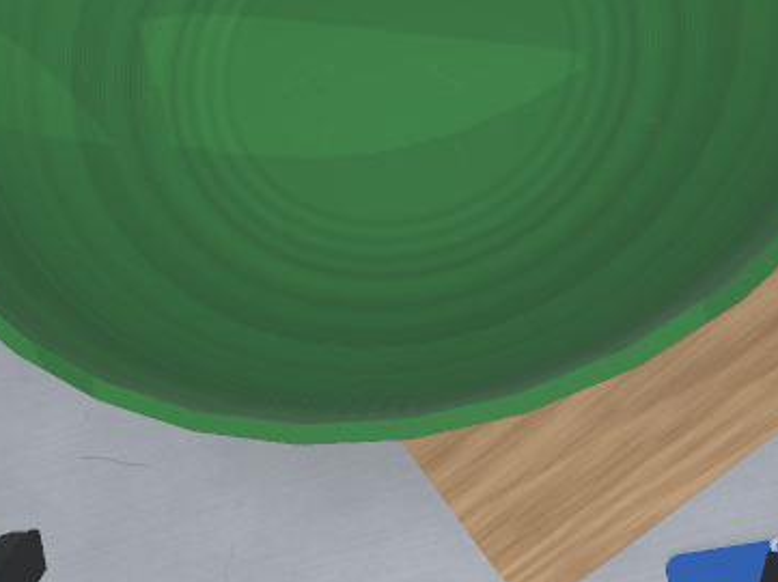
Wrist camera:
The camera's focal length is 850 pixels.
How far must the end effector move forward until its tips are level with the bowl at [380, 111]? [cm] ~11.1 centimetres
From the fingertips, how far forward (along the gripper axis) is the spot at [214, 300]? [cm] ~7.6 centimetres
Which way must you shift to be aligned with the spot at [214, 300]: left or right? Left
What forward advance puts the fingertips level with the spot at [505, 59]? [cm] ~11.4 centimetres
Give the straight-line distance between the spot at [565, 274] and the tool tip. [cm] ~7.8 centimetres
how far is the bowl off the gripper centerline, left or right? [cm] Left: 0.6 centimetres
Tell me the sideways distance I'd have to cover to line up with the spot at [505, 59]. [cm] Right: 2.1 centimetres
